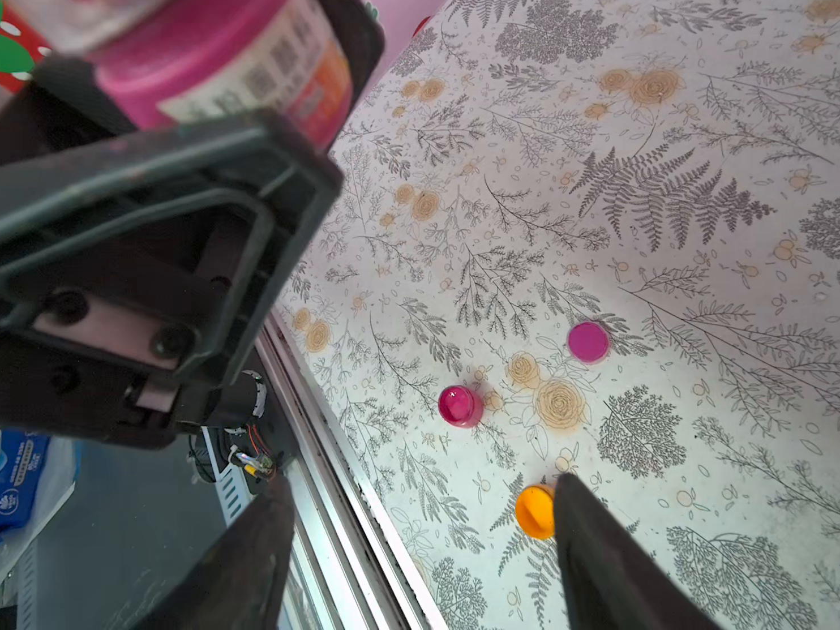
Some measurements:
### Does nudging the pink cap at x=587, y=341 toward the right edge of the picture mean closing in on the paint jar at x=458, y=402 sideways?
no

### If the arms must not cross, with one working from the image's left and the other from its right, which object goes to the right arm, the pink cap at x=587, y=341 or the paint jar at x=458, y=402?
the pink cap

